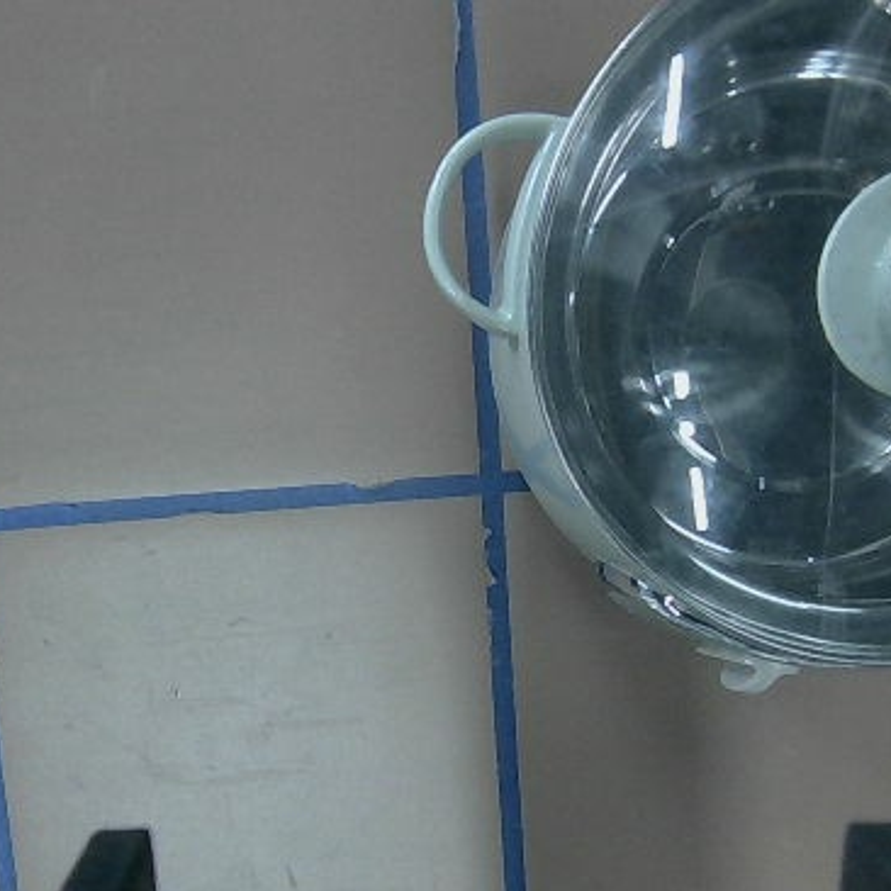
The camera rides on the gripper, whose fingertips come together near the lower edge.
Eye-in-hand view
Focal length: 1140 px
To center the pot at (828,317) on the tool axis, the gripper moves 0.106 metres to the right and 0.077 metres up.
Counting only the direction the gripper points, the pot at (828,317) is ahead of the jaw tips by 0.199 metres.
